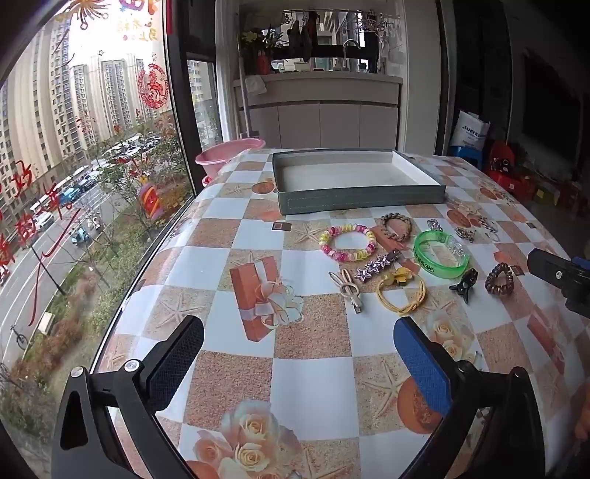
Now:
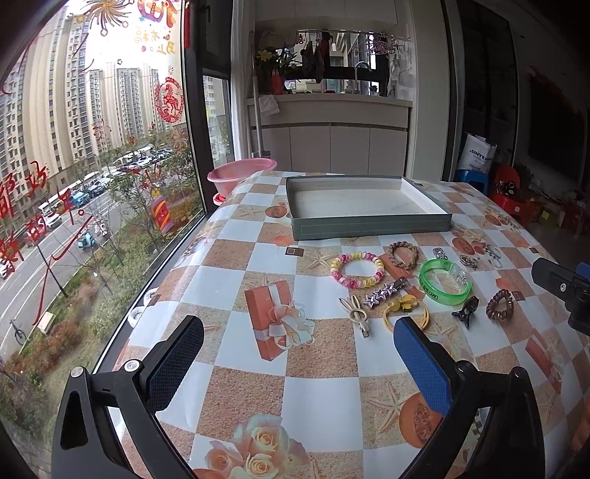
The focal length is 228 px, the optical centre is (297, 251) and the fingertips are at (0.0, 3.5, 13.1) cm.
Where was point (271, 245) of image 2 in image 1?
[258, 221]
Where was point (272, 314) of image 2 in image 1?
[259, 291]
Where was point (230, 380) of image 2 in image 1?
[216, 364]
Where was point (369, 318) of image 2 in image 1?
[362, 292]
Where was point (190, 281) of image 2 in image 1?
[174, 263]
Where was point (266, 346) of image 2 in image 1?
[253, 326]
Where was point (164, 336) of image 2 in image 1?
[149, 323]
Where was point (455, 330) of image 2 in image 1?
[453, 305]
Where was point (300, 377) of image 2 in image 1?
[289, 358]
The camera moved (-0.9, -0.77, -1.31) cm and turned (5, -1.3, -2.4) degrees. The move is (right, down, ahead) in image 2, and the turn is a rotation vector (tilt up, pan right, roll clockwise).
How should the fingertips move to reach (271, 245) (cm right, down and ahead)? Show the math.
In image 1: (258, 221)
Lens distortion: small
Corrected for the turn = (258, 221) rotated by (-5, 1.3, 2.4) degrees = (264, 240)
Disparity in x = 264 - 271 = -7 px, too small to triangulate
Depth by eye ≈ 33.1 cm
Right of the camera = (x - centre x) × depth / focal length = (271 - 297) × 33.1 / 228 = -3.8 cm
Down from the camera = (y - centre y) × depth / focal length = (245 - 251) × 33.1 / 228 = -0.9 cm
From the fingertips = (right, down, depth) - fingertips = (-3.8, -0.9, 33.1) - (0.0, 3.5, 13.1) = (-3.8, -4.4, 20.0) cm
Between the fingers? no
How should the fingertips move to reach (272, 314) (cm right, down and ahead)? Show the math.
In image 1: (259, 291)
Lens distortion: too large to triangulate
Depth by eye ≈ 22.7 cm
Right of the camera = (x - centre x) × depth / focal length = (272 - 297) × 22.7 / 228 = -2.5 cm
Down from the camera = (y - centre y) × depth / focal length = (314 - 251) × 22.7 / 228 = 6.3 cm
From the fingertips = (right, down, depth) - fingertips = (-2.5, 6.3, 22.7) - (0.0, 3.5, 13.1) = (-2.5, 2.8, 9.6) cm
Between the fingers? no
